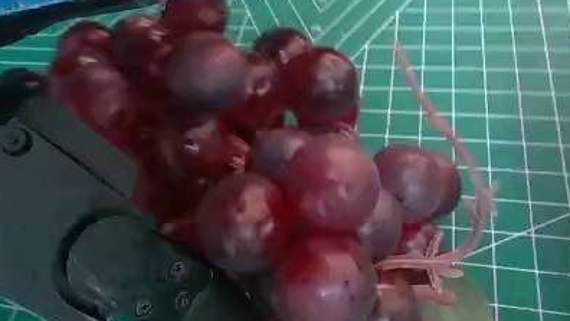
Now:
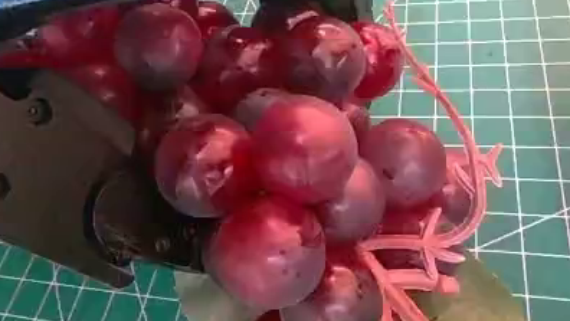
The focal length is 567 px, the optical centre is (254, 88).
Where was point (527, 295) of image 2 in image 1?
[496, 304]
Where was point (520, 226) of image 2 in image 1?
[492, 242]
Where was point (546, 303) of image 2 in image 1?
[512, 311]
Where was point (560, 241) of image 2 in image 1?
[527, 256]
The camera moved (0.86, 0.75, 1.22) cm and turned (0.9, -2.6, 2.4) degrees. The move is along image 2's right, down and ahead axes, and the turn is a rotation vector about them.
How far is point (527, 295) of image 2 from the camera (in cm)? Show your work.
In image 1: (496, 304)
Lens distortion: small
Without the rotation = (496, 304) rotated by (-0.9, 2.6, -2.4) degrees = (538, 308)
Shift in y = 308 − 295 = 13 px
Pixels from centre = 308 − 88 = 220 px
Depth = (focal length × move down − pixels from centre × move ahead) ÷ shift = (567 × 0.75 − 220 × 1.22) ÷ 13 = (425.25 − 268.4) ÷ 13 = 156.85 ÷ 13 = 12.1 cm
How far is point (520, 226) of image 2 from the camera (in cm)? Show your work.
In image 1: (492, 242)
Lens distortion: small
Without the rotation = (492, 242) rotated by (-0.9, 2.6, -2.4) degrees = (531, 244)
Shift in y = 244 − 226 = 18 px
Pixels from centre = 244 − 88 = 156 px
Depth = (focal length × move down − pixels from centre × move ahead) ÷ shift = (567 × 0.75 − 156 × 1.22) ÷ 18 = (425.25 − 190.32) ÷ 18 = 234.93 ÷ 18 = 13.1 cm
